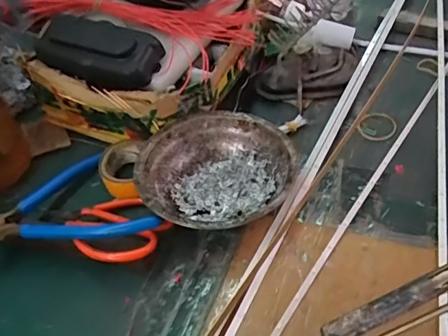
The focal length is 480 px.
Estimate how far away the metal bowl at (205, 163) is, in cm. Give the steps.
Endpoints: (133, 170), (296, 170)
Real span ≈ 13.6 cm
Apparent span = 296 − 133 = 163 px
Depth = focal length × real span ÷ apparent span = 480 × 13.6 ÷ 163 = 40.0 cm
